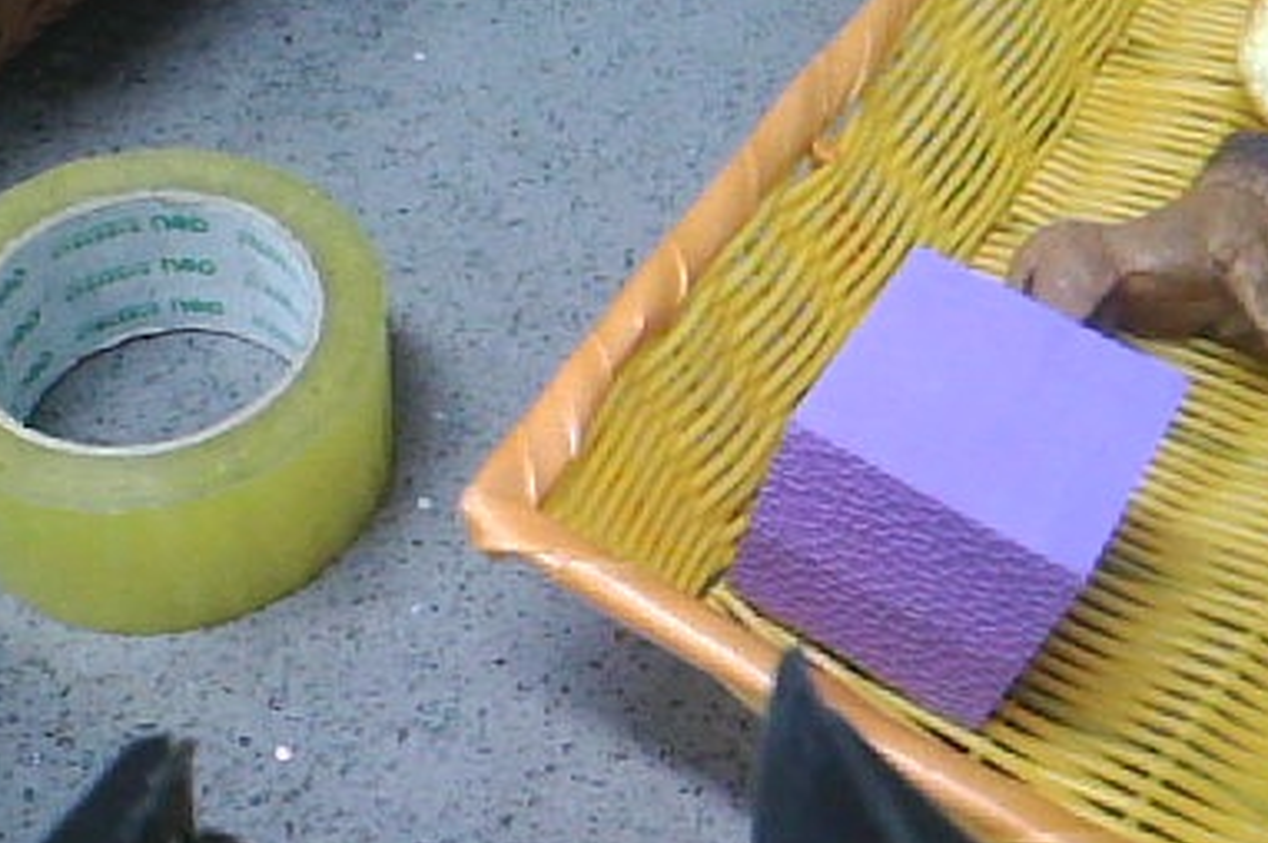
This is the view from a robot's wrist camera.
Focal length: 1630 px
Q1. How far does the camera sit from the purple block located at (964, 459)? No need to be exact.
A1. ~12 in.

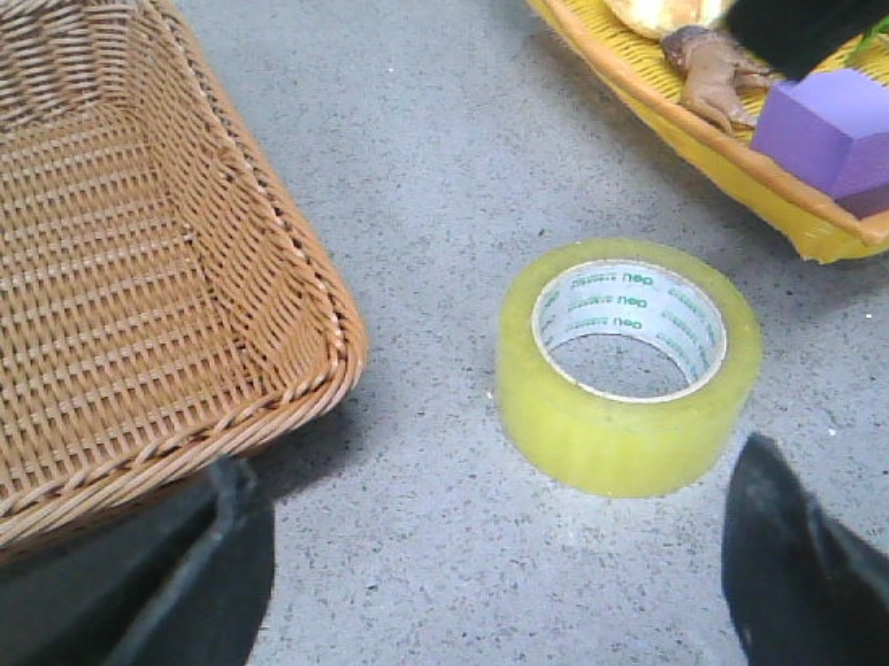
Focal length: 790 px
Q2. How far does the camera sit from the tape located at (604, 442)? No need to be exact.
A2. ~12 in.

